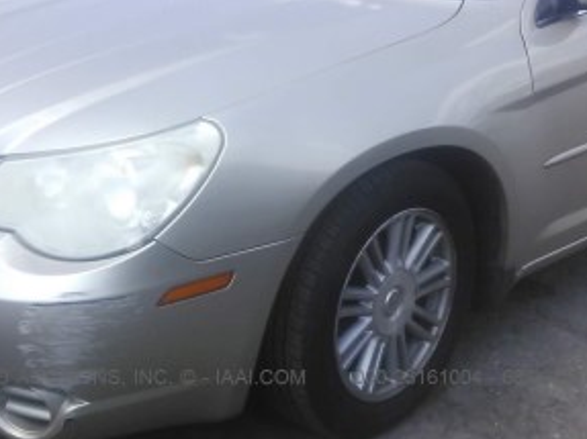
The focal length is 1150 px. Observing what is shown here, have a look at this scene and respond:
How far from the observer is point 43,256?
2.44 metres

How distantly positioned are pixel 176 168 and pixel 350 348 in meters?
0.72

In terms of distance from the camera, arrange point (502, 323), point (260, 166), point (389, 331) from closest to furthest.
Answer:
point (260, 166) → point (389, 331) → point (502, 323)

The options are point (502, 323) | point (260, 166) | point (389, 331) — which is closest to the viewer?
point (260, 166)

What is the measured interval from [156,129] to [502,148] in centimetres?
102

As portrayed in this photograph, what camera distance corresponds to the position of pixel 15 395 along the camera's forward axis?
2572 mm

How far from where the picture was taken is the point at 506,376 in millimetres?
3437

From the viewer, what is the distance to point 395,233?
2920 mm

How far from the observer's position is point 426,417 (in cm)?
320

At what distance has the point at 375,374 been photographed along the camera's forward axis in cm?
301

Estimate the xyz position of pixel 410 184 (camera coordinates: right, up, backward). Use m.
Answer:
(0.29, 0.09, -2.86)

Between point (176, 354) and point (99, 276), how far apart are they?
27cm

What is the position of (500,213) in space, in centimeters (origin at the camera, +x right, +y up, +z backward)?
(58, 2, -320)

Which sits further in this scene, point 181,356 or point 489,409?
point 489,409

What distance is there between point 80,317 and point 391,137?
2.79 feet

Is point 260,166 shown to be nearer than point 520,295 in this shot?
Yes

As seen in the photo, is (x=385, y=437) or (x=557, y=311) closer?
(x=385, y=437)

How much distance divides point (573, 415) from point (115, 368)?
140 centimetres

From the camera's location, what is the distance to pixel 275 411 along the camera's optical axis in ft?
9.66

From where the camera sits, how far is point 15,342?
2.45 m

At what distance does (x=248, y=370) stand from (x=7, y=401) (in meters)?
0.54

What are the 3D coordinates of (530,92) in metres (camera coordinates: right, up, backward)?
(0.65, 0.35, -3.13)

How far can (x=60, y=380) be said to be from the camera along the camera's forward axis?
8.15 ft
